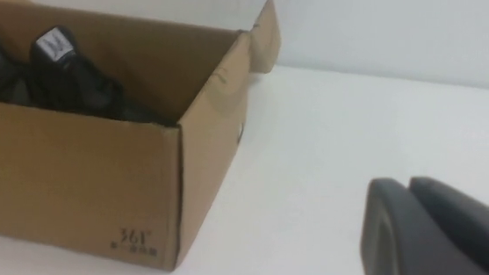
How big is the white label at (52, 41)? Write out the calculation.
True size ≈ 2.7 cm
Opposite edges: (46, 33), (63, 55)
Size in pixels = √((63 − 46)² + (55 − 33)²) = 28 px
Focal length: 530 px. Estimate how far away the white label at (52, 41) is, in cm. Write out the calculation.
Distance = focal length × true size / size in pixels = 530 × 2.7 / 28 = 51.1 cm
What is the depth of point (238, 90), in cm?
49.9
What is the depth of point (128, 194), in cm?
36.4
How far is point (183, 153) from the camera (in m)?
0.346
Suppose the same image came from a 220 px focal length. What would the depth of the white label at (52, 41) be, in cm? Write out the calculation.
Distance = focal length × true size / size in pixels = 220 × 2.7 / 28 = 21.2 cm
